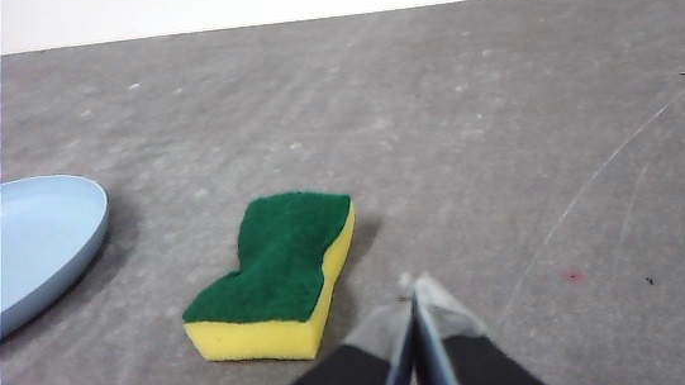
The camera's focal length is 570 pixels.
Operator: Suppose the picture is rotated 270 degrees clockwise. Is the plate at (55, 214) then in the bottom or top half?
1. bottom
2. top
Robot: 1
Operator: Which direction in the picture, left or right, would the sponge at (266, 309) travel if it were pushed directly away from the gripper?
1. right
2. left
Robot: 2
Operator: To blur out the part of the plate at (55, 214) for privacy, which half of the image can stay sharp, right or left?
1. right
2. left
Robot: 1
